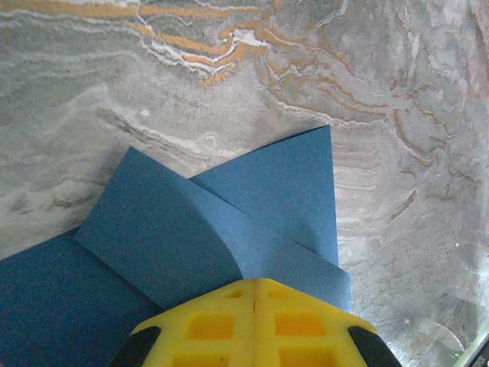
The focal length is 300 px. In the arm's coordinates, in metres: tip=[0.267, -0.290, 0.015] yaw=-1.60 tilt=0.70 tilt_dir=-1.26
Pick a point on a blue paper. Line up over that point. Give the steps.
Blue paper: pixel (70, 311)
Spot straight below the gripper: (249, 294)
Offset right in the image ≈ -0.047 m
Offset up in the image ≈ 0.016 m, ignoring height (the point only appears below the landing spot because of the viewpoint)
Image right, in the arm's axes = (cos(yaw), sin(yaw)) = (cos(-1.60), sin(-1.60)) = (-0.029, -1.000)
Image up, in the arm's axes = (-sin(yaw), cos(yaw)) = (1.000, -0.029)
Move = offset right × image right + offset up × image up = -0.047 × (-0.029, -1.000) + 0.016 × (1.000, -0.029) = (0.017, 0.047) m
New position = tip + move = (0.267, -0.290) + (0.017, 0.047) = (0.284, -0.243) m
Distance to move = √(0.017² + 0.047²) = 0.050 m
Lined up before the move (within 0.02 m)? 0.050 ≥ 0.02, so no
